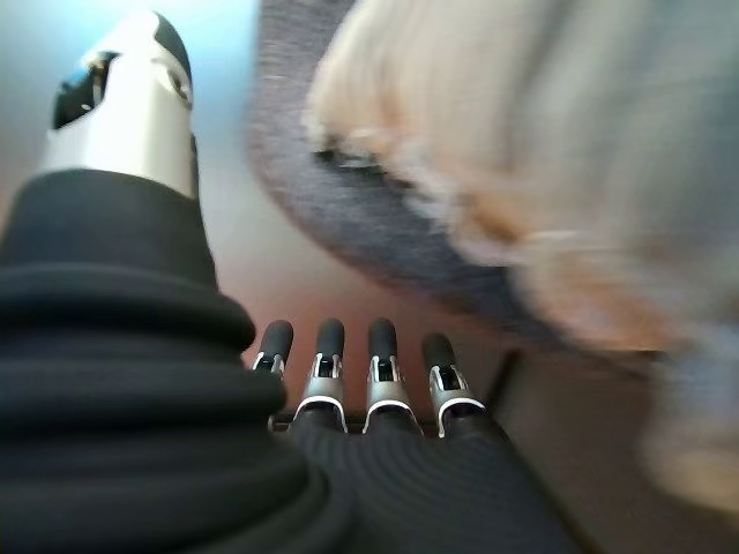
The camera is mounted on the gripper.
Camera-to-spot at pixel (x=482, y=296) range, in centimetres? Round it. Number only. 18
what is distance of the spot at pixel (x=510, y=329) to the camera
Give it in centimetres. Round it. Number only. 16
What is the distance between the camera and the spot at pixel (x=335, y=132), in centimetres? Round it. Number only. 29
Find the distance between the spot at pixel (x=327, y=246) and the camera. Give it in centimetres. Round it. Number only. 24
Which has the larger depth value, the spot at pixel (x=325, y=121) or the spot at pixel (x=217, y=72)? spot at pixel (x=217, y=72)
